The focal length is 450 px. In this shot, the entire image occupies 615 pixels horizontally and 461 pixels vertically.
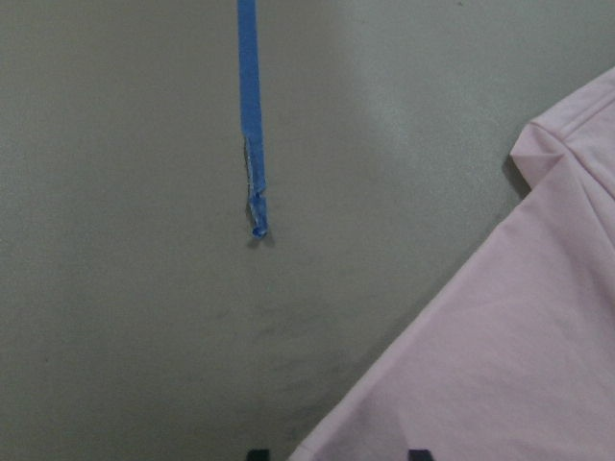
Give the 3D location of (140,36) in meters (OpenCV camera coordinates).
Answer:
(-0.089, -0.104, 0.237)

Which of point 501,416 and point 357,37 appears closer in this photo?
point 501,416

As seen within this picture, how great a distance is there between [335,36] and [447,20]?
2.50 inches

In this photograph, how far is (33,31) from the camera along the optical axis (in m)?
0.237

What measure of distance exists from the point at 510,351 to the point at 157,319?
136 mm

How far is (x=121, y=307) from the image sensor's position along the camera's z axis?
0.176 meters

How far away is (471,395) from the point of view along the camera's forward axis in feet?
0.535

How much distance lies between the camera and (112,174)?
20.1 cm

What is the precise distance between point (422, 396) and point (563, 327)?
0.064 meters

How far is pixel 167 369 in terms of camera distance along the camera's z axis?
16.6 cm

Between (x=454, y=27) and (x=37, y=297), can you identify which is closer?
(x=37, y=297)

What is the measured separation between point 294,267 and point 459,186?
8.4cm

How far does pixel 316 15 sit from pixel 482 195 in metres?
0.134

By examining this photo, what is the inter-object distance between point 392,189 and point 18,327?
0.532 ft

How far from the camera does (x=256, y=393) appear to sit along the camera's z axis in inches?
6.43

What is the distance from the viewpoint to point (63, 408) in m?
0.160

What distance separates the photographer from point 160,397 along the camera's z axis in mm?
162

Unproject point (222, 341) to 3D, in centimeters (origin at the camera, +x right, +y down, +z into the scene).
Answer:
(-3.3, 4.1, 17.1)

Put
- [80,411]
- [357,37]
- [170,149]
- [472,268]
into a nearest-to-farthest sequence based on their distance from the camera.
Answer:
[80,411], [472,268], [170,149], [357,37]

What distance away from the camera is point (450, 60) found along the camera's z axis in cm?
23.4

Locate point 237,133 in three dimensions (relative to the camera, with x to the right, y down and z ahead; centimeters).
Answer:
(-3.3, -4.7, 21.1)

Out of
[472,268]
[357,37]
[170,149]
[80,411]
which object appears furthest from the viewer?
[357,37]

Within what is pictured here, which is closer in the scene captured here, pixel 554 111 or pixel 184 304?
pixel 184 304
